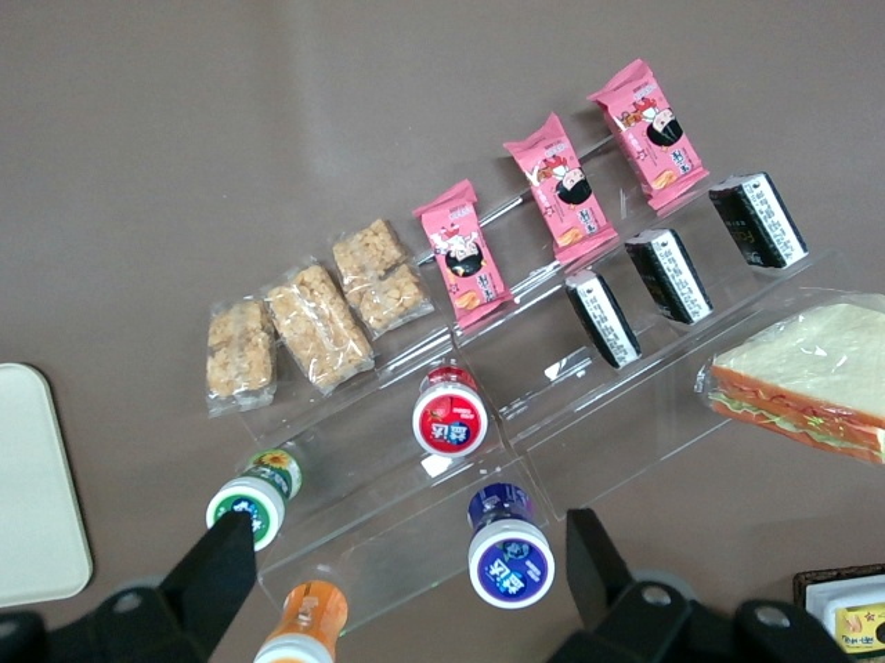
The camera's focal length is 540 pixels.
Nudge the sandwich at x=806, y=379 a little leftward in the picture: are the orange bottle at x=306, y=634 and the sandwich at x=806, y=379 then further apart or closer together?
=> closer together
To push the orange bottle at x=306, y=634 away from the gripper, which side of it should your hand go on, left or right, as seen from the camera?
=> right
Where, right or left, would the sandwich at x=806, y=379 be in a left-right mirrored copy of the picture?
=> left
